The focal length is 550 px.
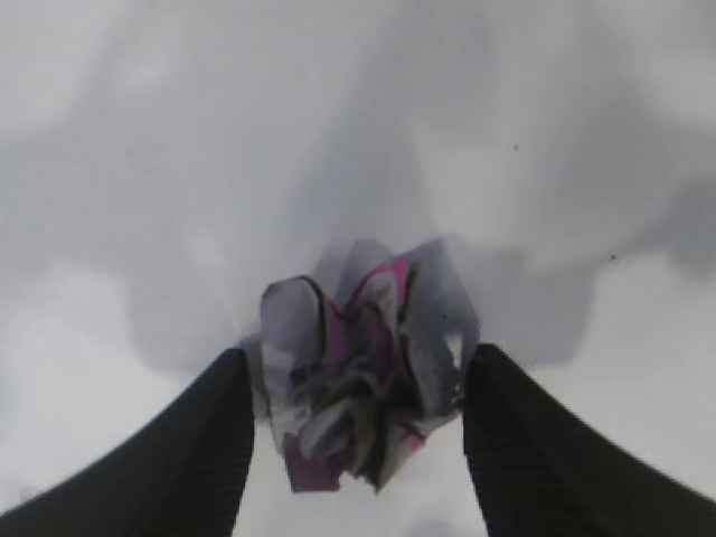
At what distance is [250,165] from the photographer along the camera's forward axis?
0.359ft

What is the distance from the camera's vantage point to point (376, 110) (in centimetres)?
10.7

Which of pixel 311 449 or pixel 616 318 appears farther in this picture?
pixel 616 318

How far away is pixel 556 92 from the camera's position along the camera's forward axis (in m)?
0.106

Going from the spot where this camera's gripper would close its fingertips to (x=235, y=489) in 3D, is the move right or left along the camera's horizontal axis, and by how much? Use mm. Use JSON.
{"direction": "left", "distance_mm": 22}

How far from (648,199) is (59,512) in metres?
0.112

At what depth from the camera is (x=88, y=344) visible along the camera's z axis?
0.393 feet

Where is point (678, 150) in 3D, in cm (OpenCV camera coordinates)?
(6.3, -1.9, 10.9)

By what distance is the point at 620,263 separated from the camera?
11.5cm

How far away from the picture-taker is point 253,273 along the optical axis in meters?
0.116

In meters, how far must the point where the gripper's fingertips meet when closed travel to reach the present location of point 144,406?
0.048

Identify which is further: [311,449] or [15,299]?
[15,299]

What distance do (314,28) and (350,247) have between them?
4.3cm

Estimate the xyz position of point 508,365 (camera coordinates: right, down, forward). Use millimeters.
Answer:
(28, 23, 106)

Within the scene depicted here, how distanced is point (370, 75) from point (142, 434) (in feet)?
0.242

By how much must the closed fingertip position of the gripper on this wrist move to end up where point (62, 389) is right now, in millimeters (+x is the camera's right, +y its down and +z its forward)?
(-65, 6, 2)

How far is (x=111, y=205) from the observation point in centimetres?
11.1

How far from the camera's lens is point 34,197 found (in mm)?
111

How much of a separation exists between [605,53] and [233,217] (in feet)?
0.258

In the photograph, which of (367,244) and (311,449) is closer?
(311,449)

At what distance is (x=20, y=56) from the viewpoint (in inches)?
4.07

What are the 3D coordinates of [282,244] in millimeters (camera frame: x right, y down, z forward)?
(-16, -1, 114)

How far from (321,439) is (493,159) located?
62mm

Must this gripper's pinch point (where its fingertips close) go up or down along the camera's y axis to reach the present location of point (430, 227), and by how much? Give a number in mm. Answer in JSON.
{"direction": "up", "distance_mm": 29}

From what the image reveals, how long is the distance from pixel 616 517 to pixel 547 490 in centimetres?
1.4
